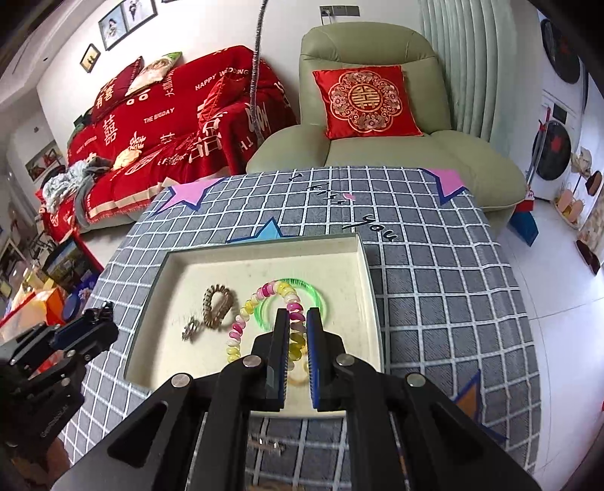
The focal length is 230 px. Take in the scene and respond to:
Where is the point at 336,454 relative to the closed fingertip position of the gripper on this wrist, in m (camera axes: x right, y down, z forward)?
(0.037, 0.148, 0.028)

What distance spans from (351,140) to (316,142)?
0.15 metres

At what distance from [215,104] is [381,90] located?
2.408ft

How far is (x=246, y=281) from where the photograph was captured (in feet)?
1.00

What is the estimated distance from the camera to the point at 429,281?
261mm

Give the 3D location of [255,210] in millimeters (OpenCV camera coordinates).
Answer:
(-74, -86, 410)

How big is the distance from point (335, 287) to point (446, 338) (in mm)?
150

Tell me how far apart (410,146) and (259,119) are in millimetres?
662

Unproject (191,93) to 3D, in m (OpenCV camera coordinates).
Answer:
(-0.695, -1.094, 1.142)

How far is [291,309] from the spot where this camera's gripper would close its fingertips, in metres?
0.008

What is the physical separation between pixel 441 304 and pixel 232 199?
406mm

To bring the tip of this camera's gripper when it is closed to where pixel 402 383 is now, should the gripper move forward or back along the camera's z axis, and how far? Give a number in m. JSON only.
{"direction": "back", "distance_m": 0.063}

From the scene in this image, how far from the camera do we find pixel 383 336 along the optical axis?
23.1 centimetres

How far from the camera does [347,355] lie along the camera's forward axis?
80 mm

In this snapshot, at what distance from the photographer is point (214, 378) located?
0.07 meters

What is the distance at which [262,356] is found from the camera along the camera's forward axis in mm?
84

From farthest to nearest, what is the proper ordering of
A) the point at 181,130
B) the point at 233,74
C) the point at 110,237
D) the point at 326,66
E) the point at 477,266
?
the point at 110,237 > the point at 181,130 > the point at 233,74 > the point at 326,66 > the point at 477,266

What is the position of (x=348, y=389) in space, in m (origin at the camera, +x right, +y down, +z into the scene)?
(0.018, 0.044, 0.068)

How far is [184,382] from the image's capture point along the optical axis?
63 mm

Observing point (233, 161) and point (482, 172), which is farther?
point (233, 161)

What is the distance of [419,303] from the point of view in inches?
9.68

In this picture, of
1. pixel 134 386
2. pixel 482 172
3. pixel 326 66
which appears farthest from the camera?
pixel 326 66

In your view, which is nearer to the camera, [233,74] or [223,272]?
[223,272]

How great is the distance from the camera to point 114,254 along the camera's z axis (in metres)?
0.41

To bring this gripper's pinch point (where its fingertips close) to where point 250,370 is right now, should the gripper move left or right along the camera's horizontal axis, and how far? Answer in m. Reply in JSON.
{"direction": "left", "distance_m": 0.017}

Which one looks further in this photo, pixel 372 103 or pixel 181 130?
pixel 181 130

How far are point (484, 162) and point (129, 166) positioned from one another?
1.90m
